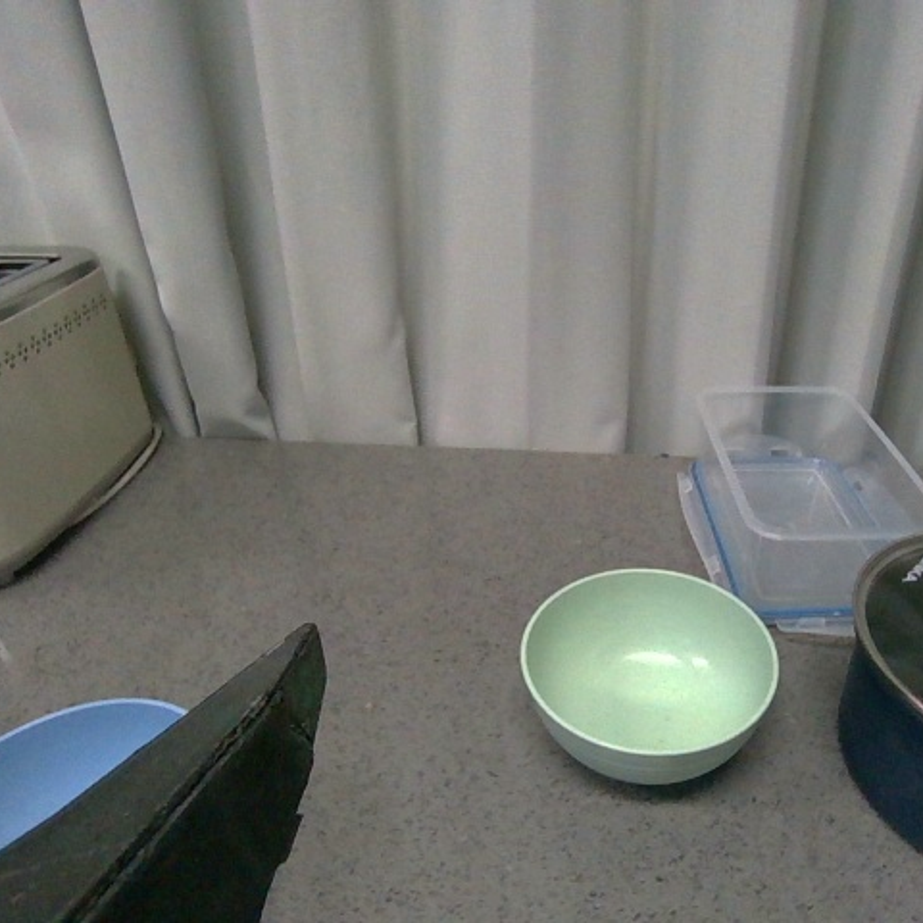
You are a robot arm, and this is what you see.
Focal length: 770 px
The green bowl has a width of 13 cm.
